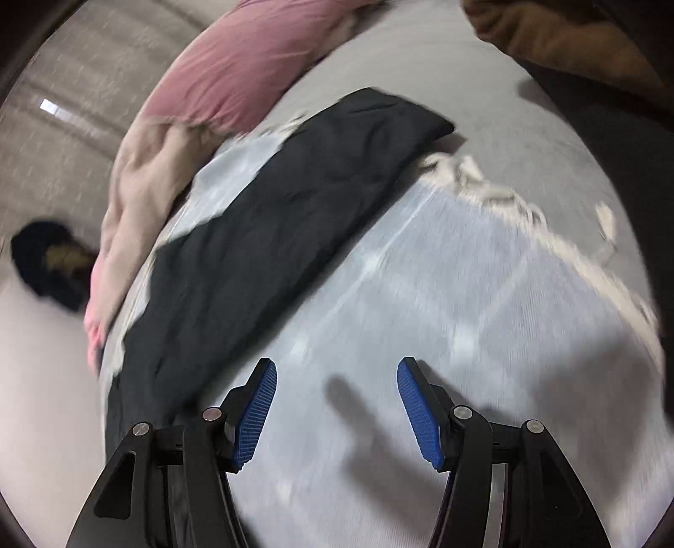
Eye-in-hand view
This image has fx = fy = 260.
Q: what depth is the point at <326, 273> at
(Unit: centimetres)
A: Around 17.7 centimetres.
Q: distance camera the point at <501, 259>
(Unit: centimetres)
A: Its depth is about 11.1 centimetres.
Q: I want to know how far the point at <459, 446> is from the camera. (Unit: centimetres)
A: 6.1 centimetres.
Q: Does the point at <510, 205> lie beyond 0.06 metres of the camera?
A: yep
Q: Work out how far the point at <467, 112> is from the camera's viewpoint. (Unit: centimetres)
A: The point at <467, 112> sits about 14.5 centimetres away.
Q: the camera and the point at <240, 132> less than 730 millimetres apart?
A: yep
